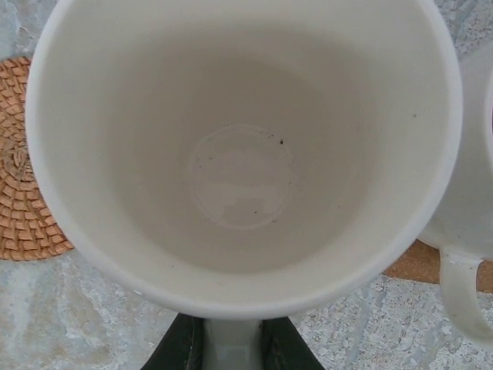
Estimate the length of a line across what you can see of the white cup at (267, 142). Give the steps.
Physical size: about 7.9 cm
Edges: (29, 142), (458, 142)
Size in the image = 458 - 29 = 429 px
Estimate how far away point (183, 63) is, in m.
0.10
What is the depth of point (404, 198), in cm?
7.1
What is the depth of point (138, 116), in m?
0.10
